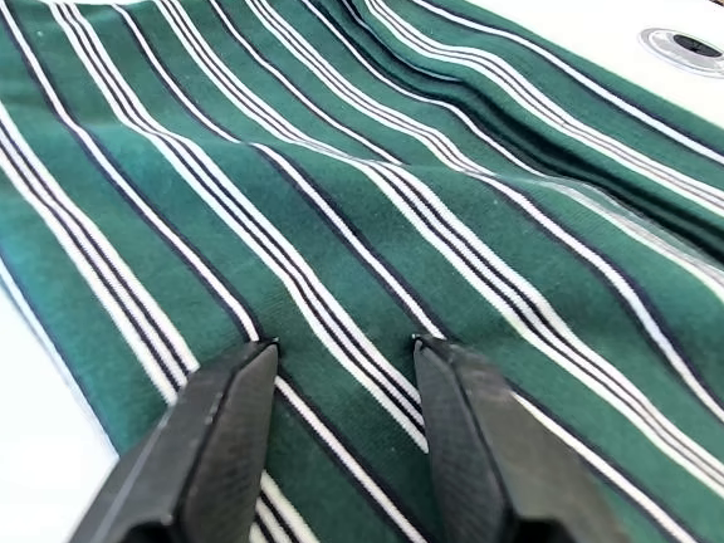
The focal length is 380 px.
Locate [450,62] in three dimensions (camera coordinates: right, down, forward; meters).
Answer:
(0.042, -0.099, 0.191)

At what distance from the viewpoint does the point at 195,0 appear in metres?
0.20

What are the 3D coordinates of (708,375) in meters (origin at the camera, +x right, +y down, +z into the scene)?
(0.088, 0.026, 0.095)

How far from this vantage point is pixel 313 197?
0.388 feet

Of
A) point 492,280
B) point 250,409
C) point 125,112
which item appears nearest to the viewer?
point 250,409

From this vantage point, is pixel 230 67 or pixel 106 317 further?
pixel 230 67

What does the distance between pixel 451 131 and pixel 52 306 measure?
0.516 feet

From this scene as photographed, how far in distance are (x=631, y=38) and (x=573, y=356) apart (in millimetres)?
240

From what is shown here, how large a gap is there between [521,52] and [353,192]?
0.13 metres

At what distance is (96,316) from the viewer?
0.09m

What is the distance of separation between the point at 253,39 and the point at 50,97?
0.319ft

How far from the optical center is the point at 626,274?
105 mm

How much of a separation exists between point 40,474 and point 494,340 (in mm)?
114

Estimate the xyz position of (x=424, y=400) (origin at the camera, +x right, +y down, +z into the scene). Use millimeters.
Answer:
(15, 30, 88)

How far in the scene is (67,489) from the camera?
0.264 ft

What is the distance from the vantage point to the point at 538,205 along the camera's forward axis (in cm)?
11.8

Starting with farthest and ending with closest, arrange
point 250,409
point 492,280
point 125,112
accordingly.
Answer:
point 125,112 → point 492,280 → point 250,409

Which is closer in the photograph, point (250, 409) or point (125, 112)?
point (250, 409)

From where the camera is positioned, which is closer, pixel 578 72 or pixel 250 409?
pixel 250 409

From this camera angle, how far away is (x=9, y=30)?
0.16m

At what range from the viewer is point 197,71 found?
0.17m

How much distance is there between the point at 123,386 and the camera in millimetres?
87

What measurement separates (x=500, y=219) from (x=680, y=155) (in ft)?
0.31
